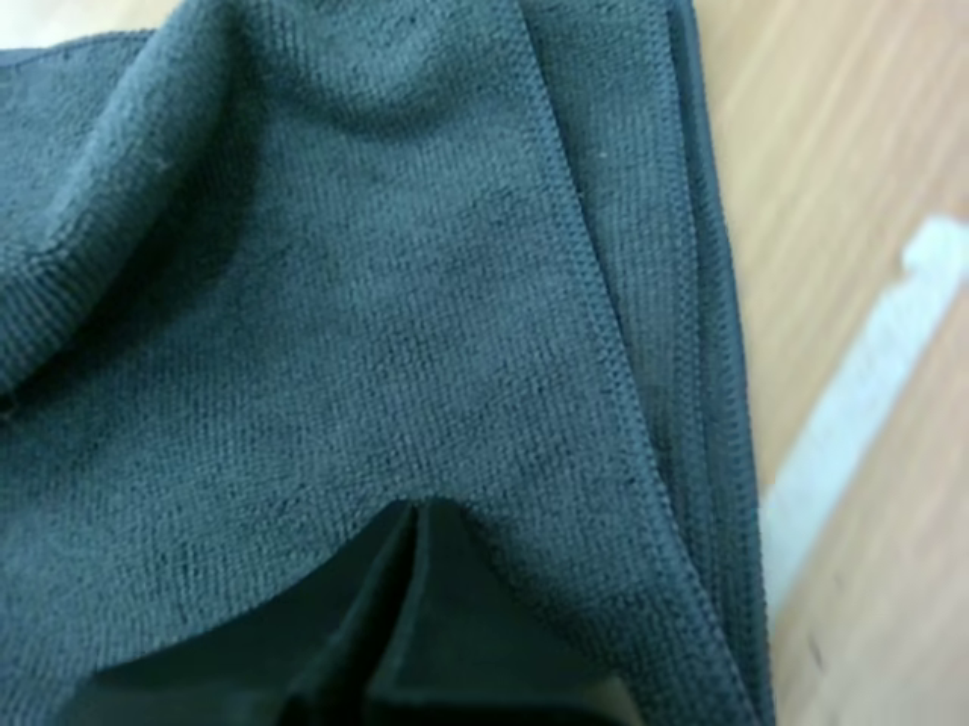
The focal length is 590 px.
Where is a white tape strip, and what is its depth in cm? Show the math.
Location: (848, 439)
Edges: (820, 399), (878, 431)
Size in pixels = sqrt((878 - 820)^2 + (431 - 399)^2) = 66 px
True size ≈ 1.2 cm
Depth = focal length * true size / size in pixels = 590 * 1.2 / 66 = 10.7 cm
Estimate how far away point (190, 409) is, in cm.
12.7
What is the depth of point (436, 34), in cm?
13.4
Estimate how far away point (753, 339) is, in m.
0.120
